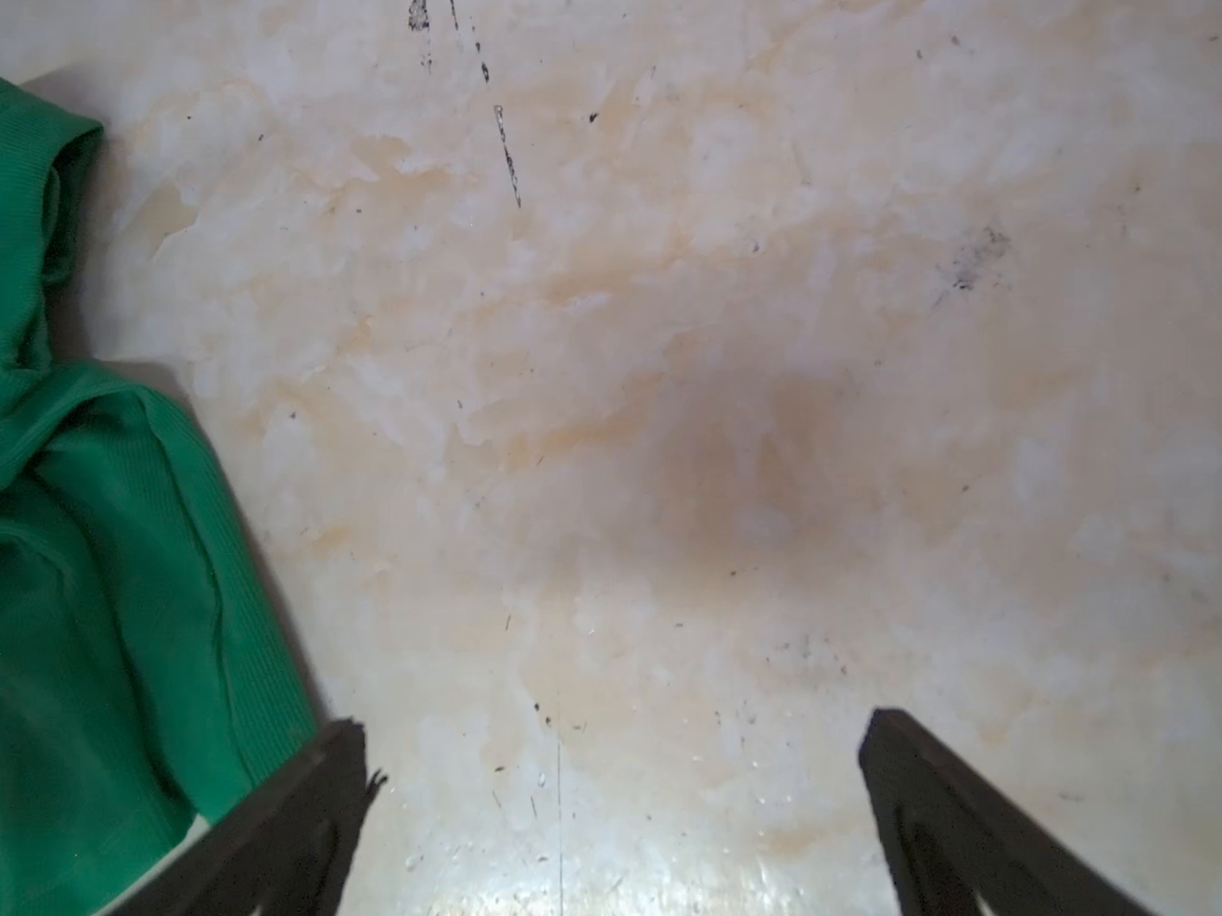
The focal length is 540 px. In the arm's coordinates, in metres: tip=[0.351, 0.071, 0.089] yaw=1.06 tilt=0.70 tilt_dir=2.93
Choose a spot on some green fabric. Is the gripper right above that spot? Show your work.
Green fabric: pixel (48, 560)
Spot straight below the gripper: (669, 676)
Gap right in the picture ≈ -0.239 m
Gap up in the picture ≈ 0.036 m
Picture right, in the arm's axes = (cos(yaw), sin(yaw)) = (cos(1.06), sin(1.06)) = (0.489, 0.872)
Picture up, in the arm's axes = (-sin(yaw), cos(yaw)) = (-0.872, 0.489)
Move = gap right × picture right + gap up × picture up = -0.239 × (0.489, 0.872) + 0.036 × (-0.872, 0.489) = (-0.148, -0.191) m
Goal = tip + move = (0.351, 0.071) + (-0.148, -0.191) = (0.203, -0.120) m
Distance to move = √((-0.148)² + (-0.191)²) = 0.242 m
Lined up (within 0.02 m)? 0.242 ≥ 0.02, so no
